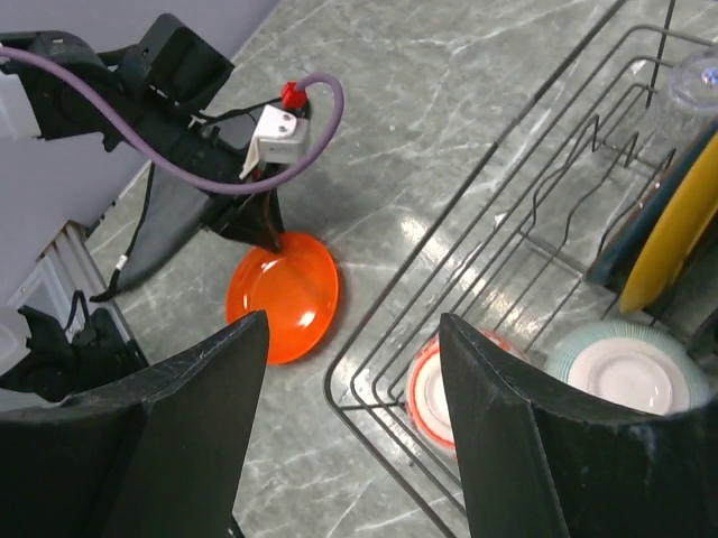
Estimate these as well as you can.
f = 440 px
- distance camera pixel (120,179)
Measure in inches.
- The depth is 29.3 in.
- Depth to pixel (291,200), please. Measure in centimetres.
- Maybe 55.4 cm.
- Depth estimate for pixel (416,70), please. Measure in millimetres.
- The camera is 531 mm from pixel (416,70).
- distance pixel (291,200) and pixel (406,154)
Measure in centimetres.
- approx 15.6 cm
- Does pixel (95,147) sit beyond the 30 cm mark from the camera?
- yes
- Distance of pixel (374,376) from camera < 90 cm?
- yes
